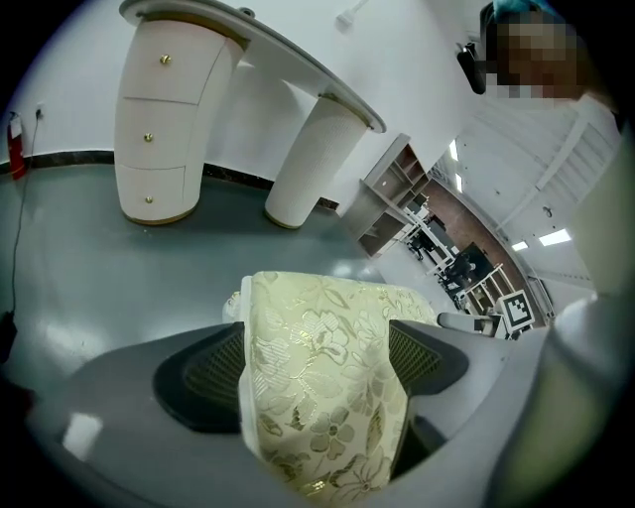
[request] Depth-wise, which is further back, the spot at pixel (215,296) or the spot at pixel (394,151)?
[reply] the spot at pixel (394,151)
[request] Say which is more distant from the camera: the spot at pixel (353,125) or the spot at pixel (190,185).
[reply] the spot at pixel (353,125)
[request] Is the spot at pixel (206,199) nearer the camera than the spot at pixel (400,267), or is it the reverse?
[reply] the spot at pixel (206,199)
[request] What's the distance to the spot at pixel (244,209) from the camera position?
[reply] 80.8cm
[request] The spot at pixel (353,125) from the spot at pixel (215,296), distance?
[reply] 87.3cm
